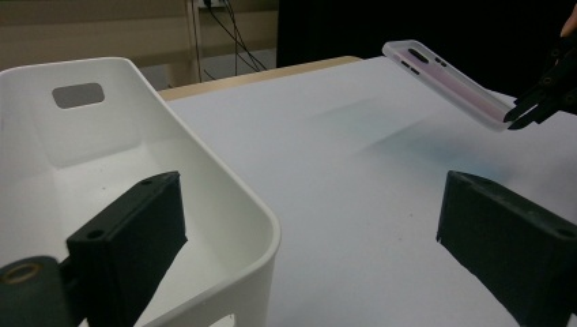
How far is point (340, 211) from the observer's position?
0.866 feet

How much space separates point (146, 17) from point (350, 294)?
1666 millimetres

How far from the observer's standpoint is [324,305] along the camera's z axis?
0.625 ft

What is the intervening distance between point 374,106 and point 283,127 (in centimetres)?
16.4

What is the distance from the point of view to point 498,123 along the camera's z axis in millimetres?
277

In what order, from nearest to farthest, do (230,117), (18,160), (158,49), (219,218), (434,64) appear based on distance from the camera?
(219,218) < (18,160) < (434,64) < (230,117) < (158,49)

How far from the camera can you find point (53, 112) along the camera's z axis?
27.1 centimetres

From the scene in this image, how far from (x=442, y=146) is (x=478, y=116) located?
0.331 feet

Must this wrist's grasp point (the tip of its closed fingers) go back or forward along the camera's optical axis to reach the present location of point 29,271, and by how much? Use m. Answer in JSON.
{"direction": "back", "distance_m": 0.060}

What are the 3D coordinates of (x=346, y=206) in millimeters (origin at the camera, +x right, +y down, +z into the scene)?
(53, 39, 270)

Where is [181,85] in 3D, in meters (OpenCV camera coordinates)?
(-0.709, -0.524, 1.963)

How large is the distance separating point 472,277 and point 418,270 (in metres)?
0.04

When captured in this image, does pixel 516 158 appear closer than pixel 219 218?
No

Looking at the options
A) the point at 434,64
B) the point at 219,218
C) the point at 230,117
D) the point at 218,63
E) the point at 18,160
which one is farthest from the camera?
the point at 218,63

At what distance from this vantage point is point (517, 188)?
12.34 inches

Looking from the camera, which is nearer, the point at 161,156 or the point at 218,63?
the point at 161,156

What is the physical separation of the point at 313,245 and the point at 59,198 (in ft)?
0.73

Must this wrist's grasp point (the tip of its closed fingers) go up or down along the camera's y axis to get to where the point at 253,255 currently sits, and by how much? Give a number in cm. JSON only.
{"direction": "down", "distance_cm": 4.0}

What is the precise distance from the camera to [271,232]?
0.399ft

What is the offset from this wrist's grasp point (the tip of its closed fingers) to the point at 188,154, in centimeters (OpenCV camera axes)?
(-7.4, -1.3, 7.8)

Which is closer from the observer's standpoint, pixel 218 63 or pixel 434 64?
pixel 434 64

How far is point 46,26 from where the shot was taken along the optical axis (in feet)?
4.15

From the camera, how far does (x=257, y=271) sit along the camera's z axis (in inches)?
4.11

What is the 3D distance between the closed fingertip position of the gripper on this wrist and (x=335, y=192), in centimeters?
17.8

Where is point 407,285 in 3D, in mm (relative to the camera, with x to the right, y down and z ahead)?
(84, 86, 207)

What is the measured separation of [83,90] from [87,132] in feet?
7.22

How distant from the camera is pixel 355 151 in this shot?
350 millimetres
